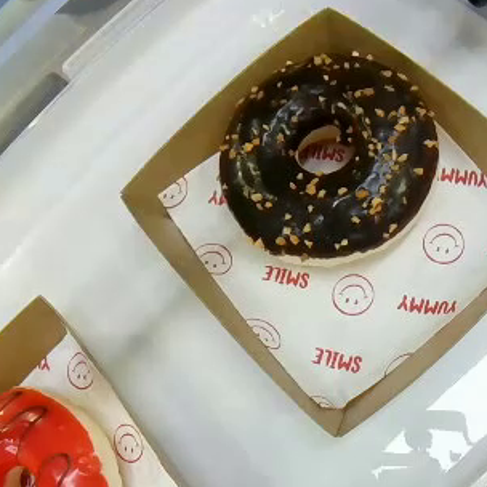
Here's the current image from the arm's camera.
The real-world width of the donut at (334,217) is close to 9.3 centimeters.
The donut at (334,217) has a depth from the camera of 21.9 centimeters.
